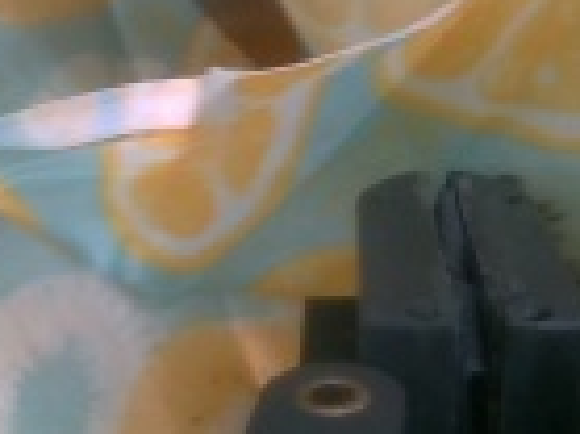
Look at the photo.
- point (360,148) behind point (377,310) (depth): 3 cm
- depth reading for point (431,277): 8 cm
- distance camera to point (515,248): 9 cm
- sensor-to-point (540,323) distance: 7 cm
